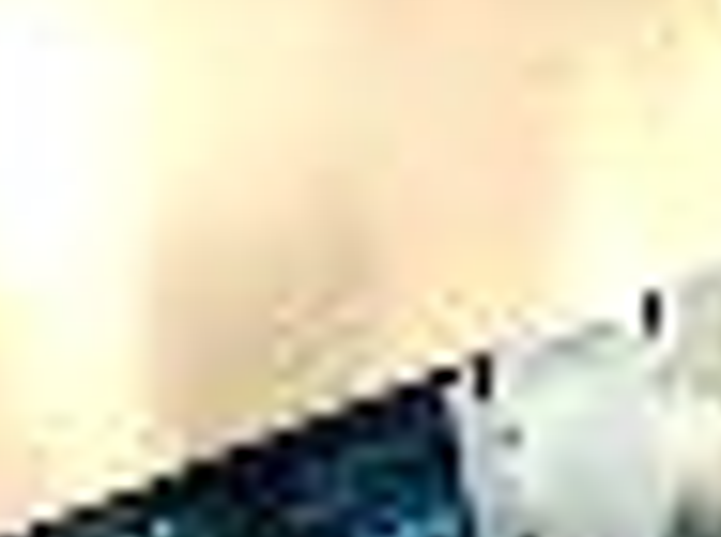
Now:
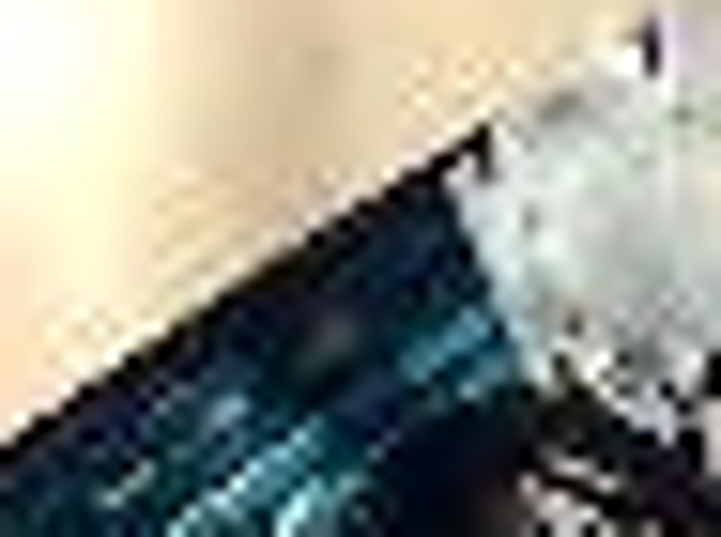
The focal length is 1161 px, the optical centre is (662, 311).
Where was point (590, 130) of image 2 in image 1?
[583, 373]
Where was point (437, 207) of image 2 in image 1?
[430, 415]
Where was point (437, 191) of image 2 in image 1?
[433, 401]
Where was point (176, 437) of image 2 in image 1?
out of view
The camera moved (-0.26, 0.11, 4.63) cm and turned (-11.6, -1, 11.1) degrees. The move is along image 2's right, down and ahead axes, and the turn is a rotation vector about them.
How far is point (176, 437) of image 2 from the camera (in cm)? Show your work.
In image 1: out of view, so can't triangulate
Estimated depth: about 43.3 cm
